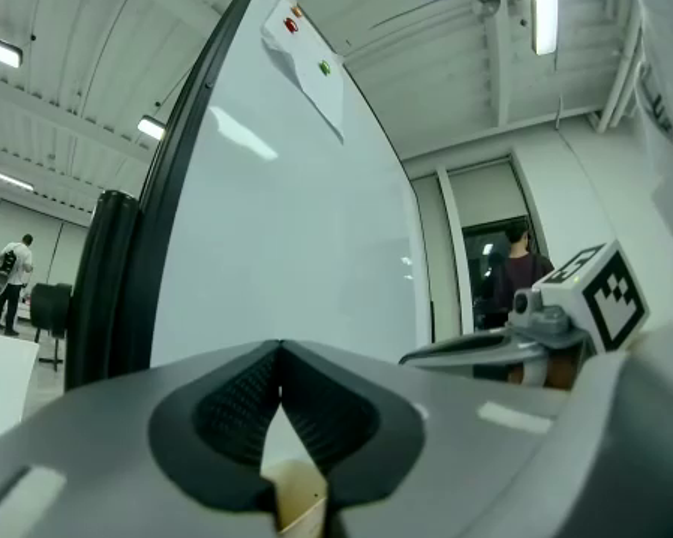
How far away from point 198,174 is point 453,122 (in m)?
2.649

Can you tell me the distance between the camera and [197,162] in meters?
0.111

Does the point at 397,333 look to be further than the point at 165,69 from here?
No

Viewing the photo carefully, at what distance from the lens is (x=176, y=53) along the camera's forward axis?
0.920 m

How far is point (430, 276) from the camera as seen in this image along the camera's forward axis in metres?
2.229

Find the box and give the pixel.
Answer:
(297, 501)

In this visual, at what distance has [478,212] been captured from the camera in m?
2.165

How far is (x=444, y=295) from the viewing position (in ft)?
7.045

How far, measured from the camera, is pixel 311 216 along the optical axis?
0.748ft

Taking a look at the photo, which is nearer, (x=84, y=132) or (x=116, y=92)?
(x=116, y=92)

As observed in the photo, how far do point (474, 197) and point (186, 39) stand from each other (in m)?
2.909

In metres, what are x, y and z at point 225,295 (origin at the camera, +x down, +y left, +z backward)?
(0.019, 0.068, -0.130)

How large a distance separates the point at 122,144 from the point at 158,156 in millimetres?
2961

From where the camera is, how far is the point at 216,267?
0.124 meters

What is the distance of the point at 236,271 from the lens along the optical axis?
0.139m

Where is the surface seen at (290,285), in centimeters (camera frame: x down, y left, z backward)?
(1.5, 3.9, -19.0)

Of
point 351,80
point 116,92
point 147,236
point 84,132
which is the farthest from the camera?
point 84,132

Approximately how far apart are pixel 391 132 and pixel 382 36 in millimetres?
1042
